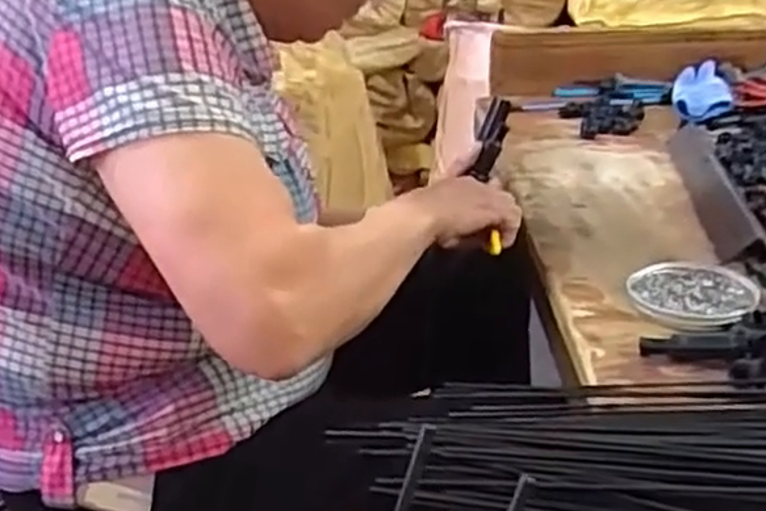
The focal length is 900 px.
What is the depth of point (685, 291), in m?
0.677
